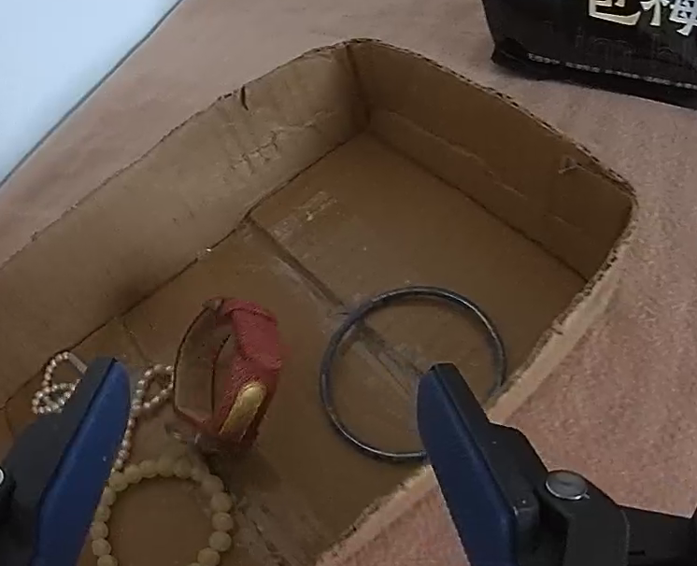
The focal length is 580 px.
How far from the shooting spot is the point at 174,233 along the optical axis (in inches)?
10.29

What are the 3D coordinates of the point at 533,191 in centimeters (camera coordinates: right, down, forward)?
(7.5, -3.5, 22.2)

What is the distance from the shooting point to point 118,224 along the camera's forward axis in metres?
0.242

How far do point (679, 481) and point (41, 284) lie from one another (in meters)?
0.273

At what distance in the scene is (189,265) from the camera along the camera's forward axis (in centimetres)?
27.3

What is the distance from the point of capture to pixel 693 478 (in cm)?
17.4

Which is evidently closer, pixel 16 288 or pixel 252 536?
pixel 252 536

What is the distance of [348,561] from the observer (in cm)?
18.7

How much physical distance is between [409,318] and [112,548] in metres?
0.150

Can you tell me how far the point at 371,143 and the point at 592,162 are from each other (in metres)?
0.134

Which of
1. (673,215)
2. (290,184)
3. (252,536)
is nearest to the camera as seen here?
(252,536)

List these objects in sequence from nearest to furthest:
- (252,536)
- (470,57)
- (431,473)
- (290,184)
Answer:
1. (431,473)
2. (252,536)
3. (290,184)
4. (470,57)

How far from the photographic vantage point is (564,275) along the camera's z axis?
22.8 cm

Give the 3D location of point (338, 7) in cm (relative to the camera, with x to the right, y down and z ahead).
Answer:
(-0.3, -20.5, 39.4)

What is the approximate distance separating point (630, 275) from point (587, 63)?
130 mm

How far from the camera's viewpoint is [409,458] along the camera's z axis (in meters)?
0.199

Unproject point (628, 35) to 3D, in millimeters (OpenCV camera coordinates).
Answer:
(155, -126, 262)

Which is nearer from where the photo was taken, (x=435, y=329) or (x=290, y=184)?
(x=435, y=329)

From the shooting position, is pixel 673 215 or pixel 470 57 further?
pixel 470 57

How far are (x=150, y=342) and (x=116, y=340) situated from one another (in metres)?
0.019

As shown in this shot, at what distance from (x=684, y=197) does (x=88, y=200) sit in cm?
27.5

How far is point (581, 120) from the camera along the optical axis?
28.2 cm

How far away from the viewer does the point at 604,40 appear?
270 mm
